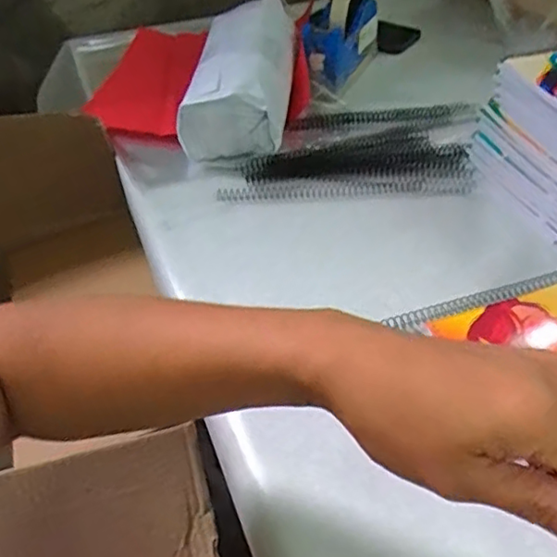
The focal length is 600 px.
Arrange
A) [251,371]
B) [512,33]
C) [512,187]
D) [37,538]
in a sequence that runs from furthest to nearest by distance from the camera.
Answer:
[512,33], [512,187], [37,538], [251,371]

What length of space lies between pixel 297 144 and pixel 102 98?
0.888ft

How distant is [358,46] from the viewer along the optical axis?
0.779 m

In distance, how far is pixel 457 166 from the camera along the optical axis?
64.1 centimetres

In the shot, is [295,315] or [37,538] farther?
[37,538]

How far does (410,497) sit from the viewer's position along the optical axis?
384 mm

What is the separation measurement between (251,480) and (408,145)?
1.383 feet

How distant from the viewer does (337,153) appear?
65.0 centimetres

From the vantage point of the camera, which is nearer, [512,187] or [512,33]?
[512,187]

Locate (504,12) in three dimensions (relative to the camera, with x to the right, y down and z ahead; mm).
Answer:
(320, -376, 845)

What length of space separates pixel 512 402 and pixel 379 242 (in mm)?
348

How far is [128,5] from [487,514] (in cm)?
94.9

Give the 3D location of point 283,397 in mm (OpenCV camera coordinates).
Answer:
(2, 52, 263)

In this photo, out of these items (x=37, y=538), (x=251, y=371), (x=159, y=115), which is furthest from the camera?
(x=159, y=115)

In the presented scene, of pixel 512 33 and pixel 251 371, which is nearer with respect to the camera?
pixel 251 371

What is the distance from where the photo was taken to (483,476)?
227mm

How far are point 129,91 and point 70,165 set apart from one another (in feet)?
0.474

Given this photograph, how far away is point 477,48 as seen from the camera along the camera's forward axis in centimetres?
85.7

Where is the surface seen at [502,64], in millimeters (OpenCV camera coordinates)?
(217, -208, 580)

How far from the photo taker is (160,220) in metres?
0.581

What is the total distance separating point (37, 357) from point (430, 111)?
569 millimetres

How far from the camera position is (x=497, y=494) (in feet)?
0.742

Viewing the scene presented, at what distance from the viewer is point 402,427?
0.766ft
